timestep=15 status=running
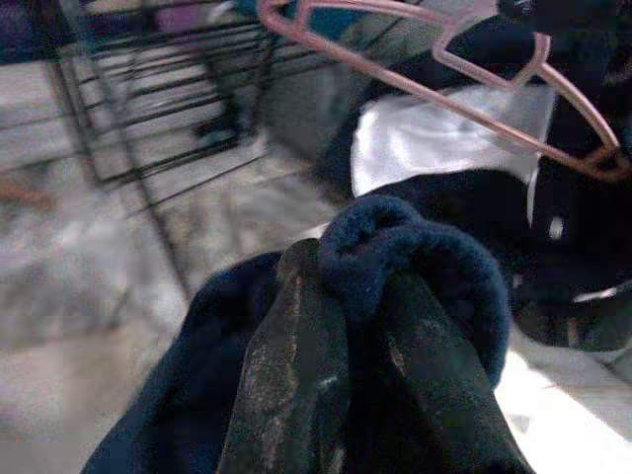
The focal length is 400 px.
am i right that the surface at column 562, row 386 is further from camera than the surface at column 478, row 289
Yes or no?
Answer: yes
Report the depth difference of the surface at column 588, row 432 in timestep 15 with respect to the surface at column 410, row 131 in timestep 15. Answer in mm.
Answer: about 351 mm
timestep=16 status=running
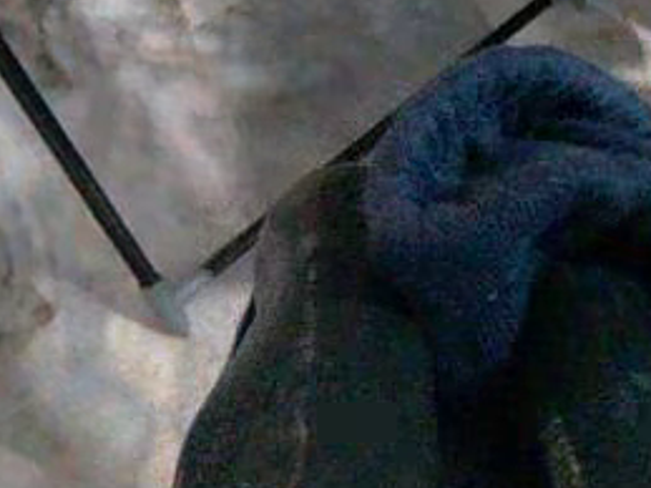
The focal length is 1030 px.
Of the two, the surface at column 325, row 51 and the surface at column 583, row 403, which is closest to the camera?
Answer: the surface at column 583, row 403
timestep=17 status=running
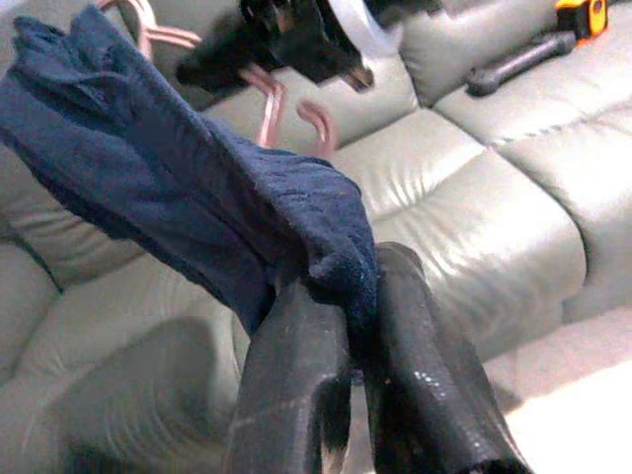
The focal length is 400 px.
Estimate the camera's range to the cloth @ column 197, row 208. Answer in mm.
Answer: about 142 mm
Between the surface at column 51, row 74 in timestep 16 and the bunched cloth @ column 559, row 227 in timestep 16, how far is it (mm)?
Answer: about 1001 mm
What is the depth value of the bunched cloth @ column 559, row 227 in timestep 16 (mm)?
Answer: about 69 mm
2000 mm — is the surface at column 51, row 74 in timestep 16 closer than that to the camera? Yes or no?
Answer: yes
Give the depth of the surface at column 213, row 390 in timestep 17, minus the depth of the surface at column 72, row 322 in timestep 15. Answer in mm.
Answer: -317 mm
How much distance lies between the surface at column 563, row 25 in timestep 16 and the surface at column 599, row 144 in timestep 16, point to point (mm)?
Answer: about 947 mm
